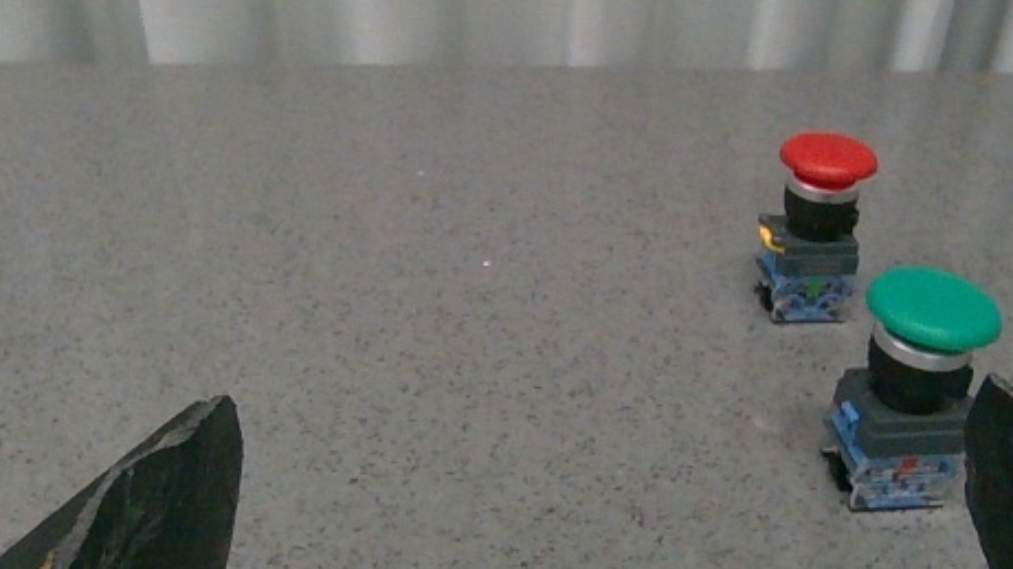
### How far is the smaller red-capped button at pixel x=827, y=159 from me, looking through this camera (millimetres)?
348 mm

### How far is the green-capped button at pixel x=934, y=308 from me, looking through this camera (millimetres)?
259 mm

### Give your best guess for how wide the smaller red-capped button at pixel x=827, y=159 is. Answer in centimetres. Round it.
4 cm

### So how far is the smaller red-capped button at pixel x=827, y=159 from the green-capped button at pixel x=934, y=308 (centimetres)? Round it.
10 cm

